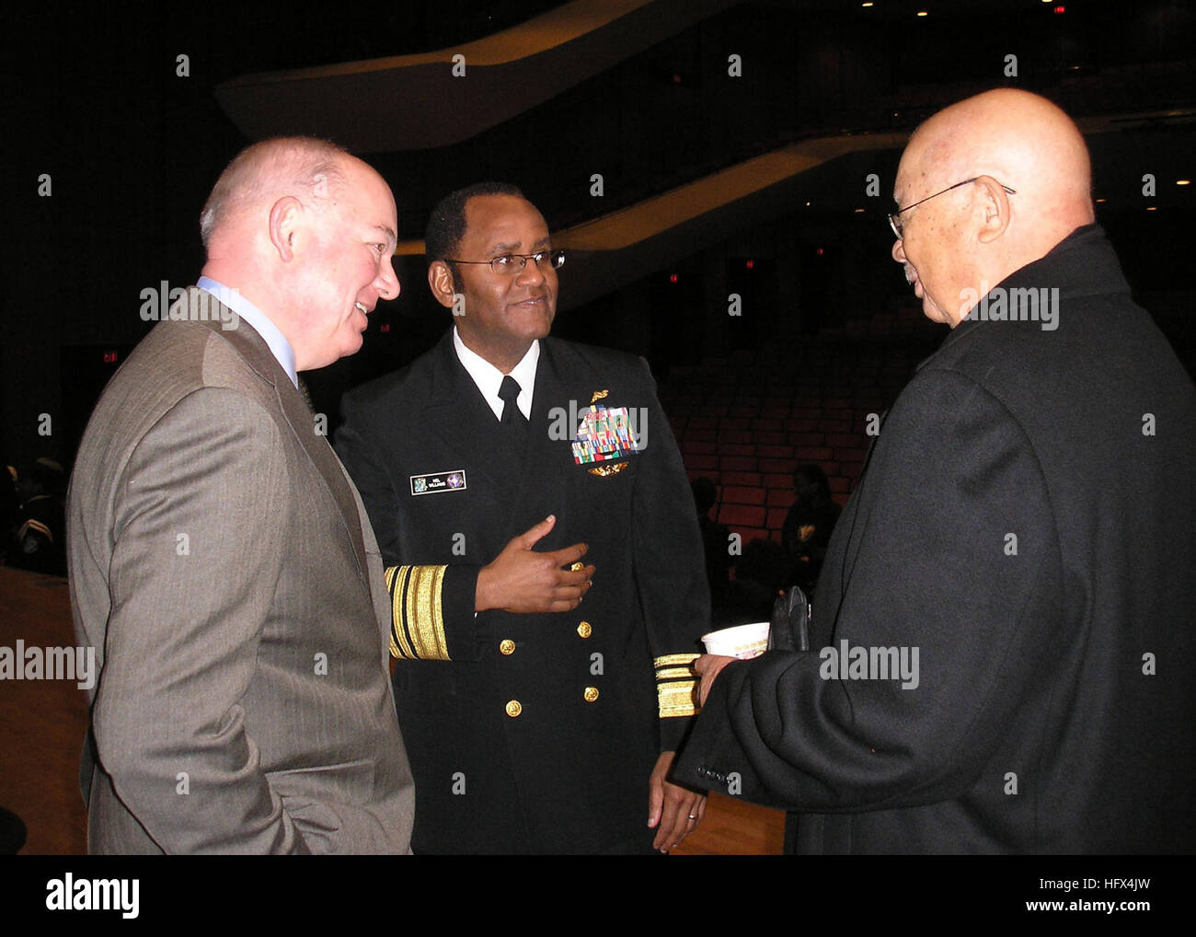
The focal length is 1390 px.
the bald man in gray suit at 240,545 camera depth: 140 cm
